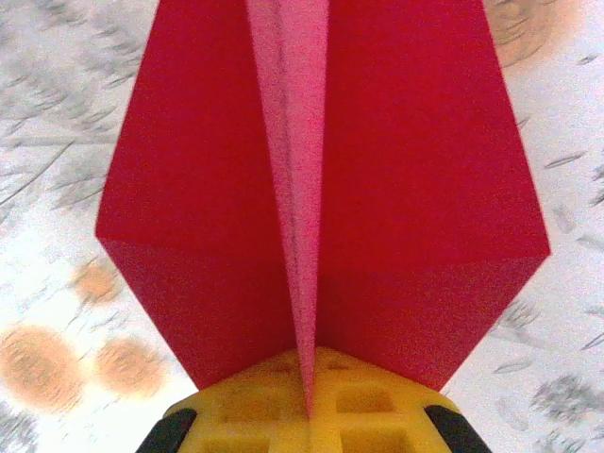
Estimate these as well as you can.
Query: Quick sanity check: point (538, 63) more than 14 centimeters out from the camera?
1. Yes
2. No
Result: 2
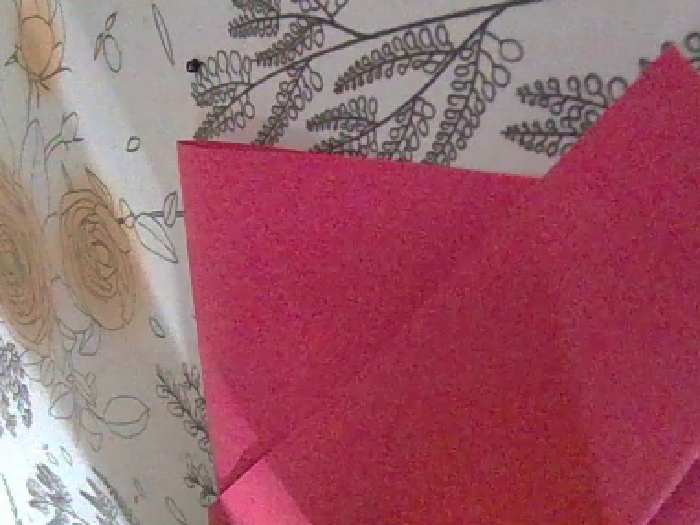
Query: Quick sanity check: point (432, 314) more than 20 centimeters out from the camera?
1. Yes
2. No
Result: 2
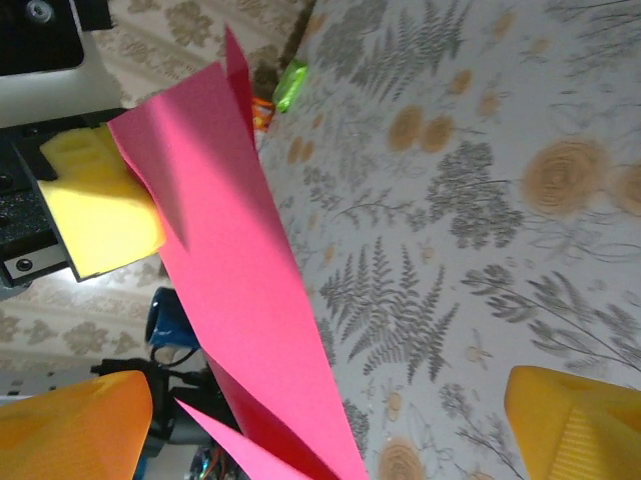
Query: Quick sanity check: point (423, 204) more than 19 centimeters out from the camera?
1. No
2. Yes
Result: 2
